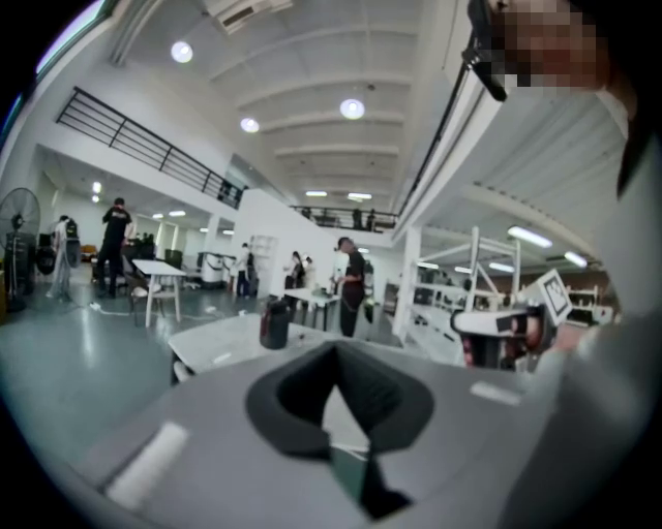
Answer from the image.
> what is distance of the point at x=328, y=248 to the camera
About 4.37 meters.
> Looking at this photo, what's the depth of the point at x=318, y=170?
Looks like 6.91 meters.
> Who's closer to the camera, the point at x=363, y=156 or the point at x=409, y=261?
Closer: the point at x=409, y=261
